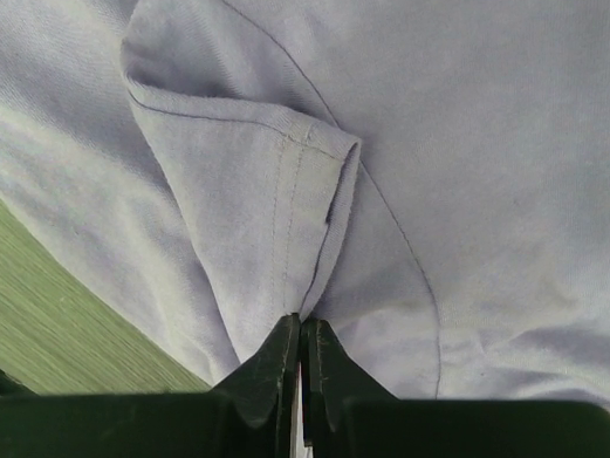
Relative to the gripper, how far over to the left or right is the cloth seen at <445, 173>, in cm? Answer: 4.7 right
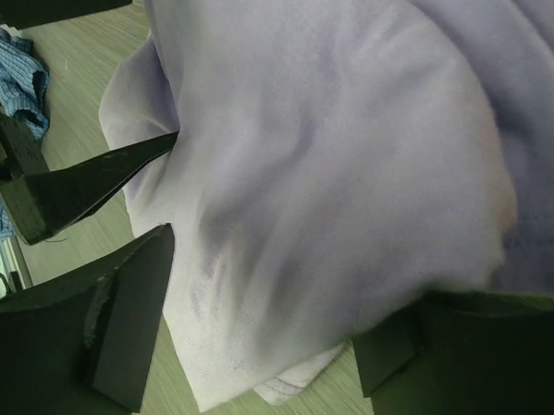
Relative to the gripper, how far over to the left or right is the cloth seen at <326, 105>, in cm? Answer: 2.4 right
